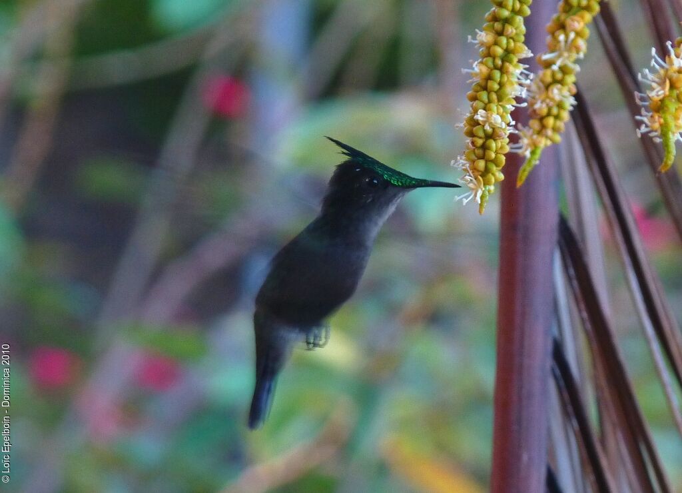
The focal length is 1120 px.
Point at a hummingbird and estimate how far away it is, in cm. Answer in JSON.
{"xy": [322, 266], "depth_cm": 29.5}
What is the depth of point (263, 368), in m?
0.295
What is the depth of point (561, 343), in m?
0.276
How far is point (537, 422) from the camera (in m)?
0.254
